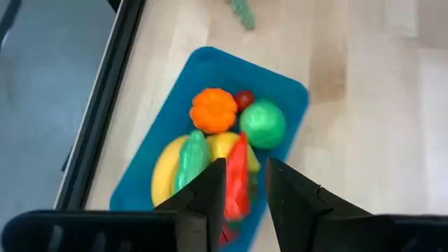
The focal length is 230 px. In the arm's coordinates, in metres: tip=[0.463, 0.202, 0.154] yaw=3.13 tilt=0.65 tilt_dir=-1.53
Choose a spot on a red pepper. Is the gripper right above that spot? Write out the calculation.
Red pepper: at (238, 185)
Spot straight below the gripper: (242, 181)
Error right in the picture ≈ -0.004 m
Error up in the picture ≈ -0.003 m
Picture right, in the arm's axes = (cos(yaw), sin(yaw)) = (cos(3.13), sin(3.13)) = (-1.000, 0.012)
Picture up, in the arm's axes = (-sin(yaw), cos(yaw)) = (-0.012, -1.000)
Move = error right × picture right + error up × picture up = -0.004 × (-1.000, 0.012) + (-0.003) × (-0.012, -1.000) = (0.004, 0.003) m
Goal = tip + move = (0.463, 0.202) + (0.004, 0.003) = (0.467, 0.205) m
Distance to move = √(0.004² + 0.003²) = 0.005 m
Lined up (within 0.02 m)? 0.005 < 0.02, so yes
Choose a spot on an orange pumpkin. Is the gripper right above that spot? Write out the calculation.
Orange pumpkin: at (213, 110)
Spot straight below the gripper: (242, 181)
Error right in the picture ≈ -0.029 m
Error up in the picture ≈ 0.075 m
Picture right, in the arm's axes = (cos(yaw), sin(yaw)) = (cos(3.13), sin(3.13)) = (-1.000, 0.012)
Picture up, in the arm's axes = (-sin(yaw), cos(yaw)) = (-0.012, -1.000)
Move = error right × picture right + error up × picture up = -0.029 × (-1.000, 0.012) + 0.075 × (-0.012, -1.000) = (0.028, -0.075) m
Goal = tip + move = (0.463, 0.202) + (0.028, -0.075) = (0.491, 0.127) m
Distance to move = √(0.028² + (-0.075)²) = 0.080 m
Lined up (within 0.02 m)? 0.080 ≥ 0.02, so no
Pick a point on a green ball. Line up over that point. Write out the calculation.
Green ball: at (264, 124)
Spot straight below the gripper: (242, 181)
Error right in the picture ≈ 0.022 m
Error up in the picture ≈ 0.056 m
Picture right, in the arm's axes = (cos(yaw), sin(yaw)) = (cos(3.13), sin(3.13)) = (-1.000, 0.012)
Picture up, in the arm's axes = (-sin(yaw), cos(yaw)) = (-0.012, -1.000)
Move = error right × picture right + error up × picture up = 0.022 × (-1.000, 0.012) + 0.056 × (-0.012, -1.000) = (-0.023, -0.056) m
Goal = tip + move = (0.463, 0.202) + (-0.023, -0.056) = (0.440, 0.146) m
Distance to move = √((-0.023)² + (-0.056)²) = 0.061 m
Already lined up (within 0.02 m)? 0.061 ≥ 0.02, so no
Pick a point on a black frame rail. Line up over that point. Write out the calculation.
Black frame rail: at (106, 105)
Spot straight below the gripper: (242, 181)
Error right in the picture ≈ -0.157 m
Error up in the picture ≈ 0.090 m
Picture right, in the arm's axes = (cos(yaw), sin(yaw)) = (cos(3.13), sin(3.13)) = (-1.000, 0.012)
Picture up, in the arm's axes = (-sin(yaw), cos(yaw)) = (-0.012, -1.000)
Move = error right × picture right + error up × picture up = -0.157 × (-1.000, 0.012) + 0.090 × (-0.012, -1.000) = (0.156, -0.092) m
Goal = tip + move = (0.463, 0.202) + (0.156, -0.092) = (0.619, 0.110) m
Distance to move = √(0.156² + (-0.092)²) = 0.181 m
Already lined up (within 0.02 m)? 0.181 ≥ 0.02, so no
